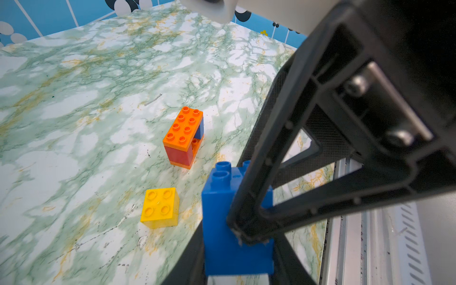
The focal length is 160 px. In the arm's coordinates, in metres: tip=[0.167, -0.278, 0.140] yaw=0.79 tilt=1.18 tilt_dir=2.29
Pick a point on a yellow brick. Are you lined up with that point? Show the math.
Yellow brick: pixel (160, 207)
Spot straight below the gripper: (235, 224)
Offset right in the image ≈ -0.072 m
Offset up in the image ≈ 0.034 m
Image right, in the arm's axes = (cos(yaw), sin(yaw)) = (cos(0.79), sin(0.79)) = (0.704, 0.710)
Image up, in the arm's axes = (-sin(yaw), cos(yaw)) = (-0.710, 0.704)
Move = offset right * image right + offset up * image up = -0.072 * (0.704, 0.710) + 0.034 * (-0.710, 0.704) = (-0.075, -0.027) m
New position = tip + move = (0.167, -0.278) + (-0.075, -0.027) = (0.092, -0.305) m
Length of the move = sqrt((-0.075)^2 + (-0.027)^2) = 0.080 m
Lined up (within 0.02 m)? 0.080 >= 0.02, so no
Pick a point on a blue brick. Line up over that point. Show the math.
Blue brick: pixel (222, 221)
Spot straight below the gripper: (235, 224)
Offset right in the image ≈ -0.010 m
Offset up in the image ≈ -0.006 m
Image right, in the arm's axes = (cos(yaw), sin(yaw)) = (cos(0.79), sin(0.79)) = (0.704, 0.710)
Image up, in the arm's axes = (-sin(yaw), cos(yaw)) = (-0.710, 0.704)
Move = offset right * image right + offset up * image up = -0.010 * (0.704, 0.710) + (-0.006) * (-0.710, 0.704) = (-0.003, -0.011) m
New position = tip + move = (0.167, -0.278) + (-0.003, -0.011) = (0.164, -0.289) m
Length of the move = sqrt((-0.003)^2 + (-0.011)^2) = 0.011 m
Lined up before the move (within 0.02 m)? 0.011 < 0.02, so yes
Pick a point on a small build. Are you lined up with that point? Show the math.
Small build: pixel (184, 138)
Spot straight below the gripper: (235, 224)
Offset right in the image ≈ -0.058 m
Offset up in the image ≈ 0.108 m
Image right, in the arm's axes = (cos(yaw), sin(yaw)) = (cos(0.79), sin(0.79)) = (0.704, 0.710)
Image up, in the arm's axes = (-sin(yaw), cos(yaw)) = (-0.710, 0.704)
Move = offset right * image right + offset up * image up = -0.058 * (0.704, 0.710) + 0.108 * (-0.710, 0.704) = (-0.118, 0.035) m
New position = tip + move = (0.167, -0.278) + (-0.118, 0.035) = (0.049, -0.243) m
Length of the move = sqrt((-0.118)^2 + 0.035^2) = 0.123 m
Lined up (within 0.02 m)? 0.123 >= 0.02, so no
